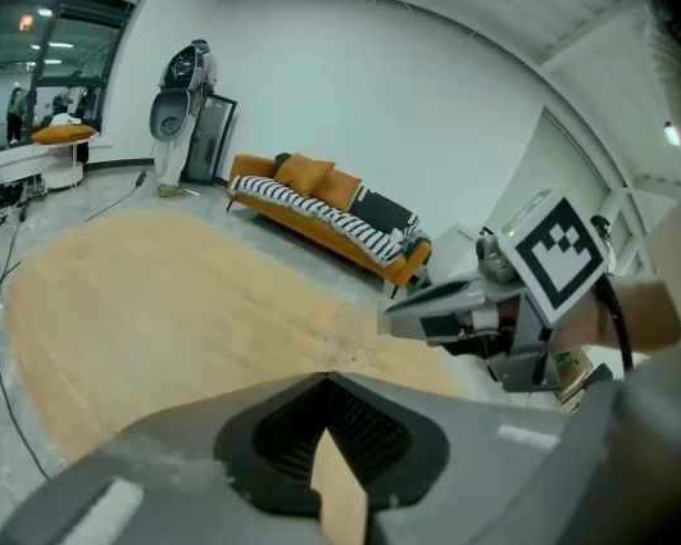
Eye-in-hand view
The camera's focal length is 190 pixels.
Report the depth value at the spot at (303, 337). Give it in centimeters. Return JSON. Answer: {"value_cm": 31.0}
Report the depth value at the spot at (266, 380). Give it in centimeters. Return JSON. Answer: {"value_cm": 22.3}
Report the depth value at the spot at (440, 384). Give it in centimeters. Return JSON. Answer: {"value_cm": 36.7}
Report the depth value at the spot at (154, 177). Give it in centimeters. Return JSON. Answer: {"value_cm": 146.8}
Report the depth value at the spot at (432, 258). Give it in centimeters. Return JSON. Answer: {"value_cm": 187.2}
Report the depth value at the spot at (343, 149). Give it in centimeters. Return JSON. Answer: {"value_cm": 162.8}
